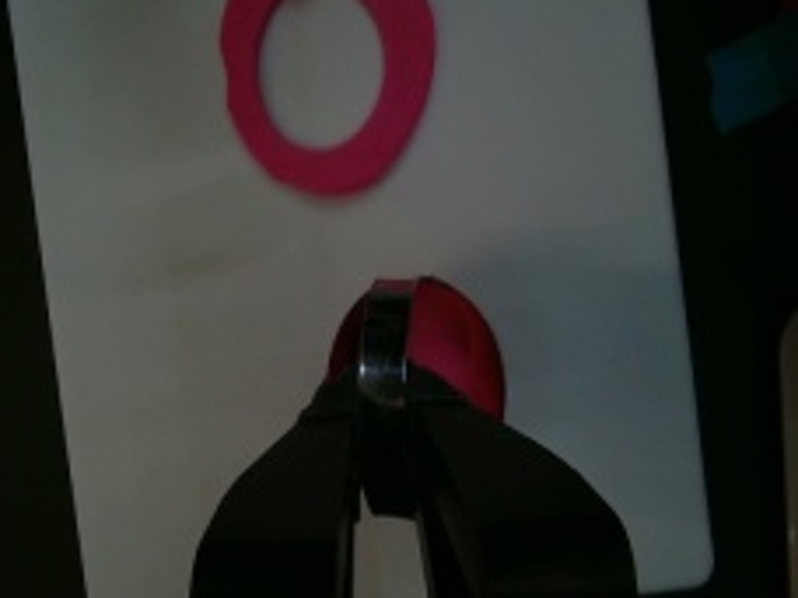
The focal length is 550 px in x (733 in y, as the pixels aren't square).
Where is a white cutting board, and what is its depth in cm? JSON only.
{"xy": [197, 299], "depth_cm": 22.4}
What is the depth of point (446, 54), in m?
0.205
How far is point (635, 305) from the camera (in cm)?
19.8
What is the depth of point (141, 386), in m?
0.229
